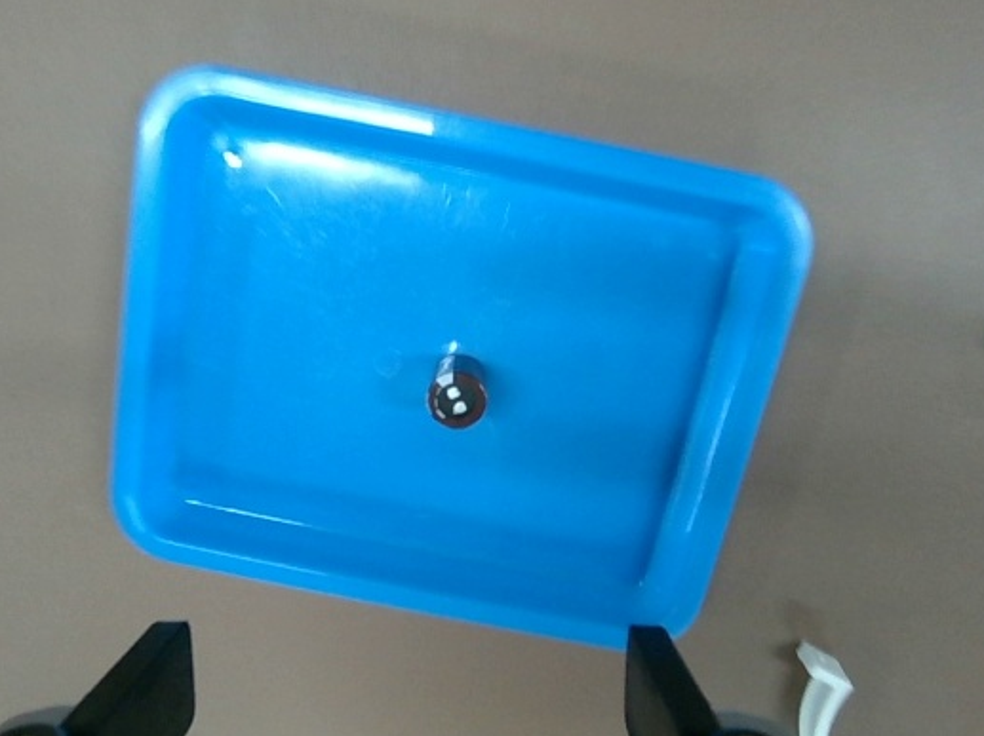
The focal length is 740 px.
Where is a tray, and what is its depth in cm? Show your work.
Pixel: (223, 305)
Edge pixels: (124, 300), (757, 426)
Span in the image = √((757 − 124)² + (426 − 300)²) = 645 px
Real span ≈ 33.3 cm
Depth = focal length × real span / span in the image = 740 × 33.3 / 645 = 38.2 cm
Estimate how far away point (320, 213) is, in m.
0.388
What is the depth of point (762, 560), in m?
0.431
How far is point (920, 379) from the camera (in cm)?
40.1
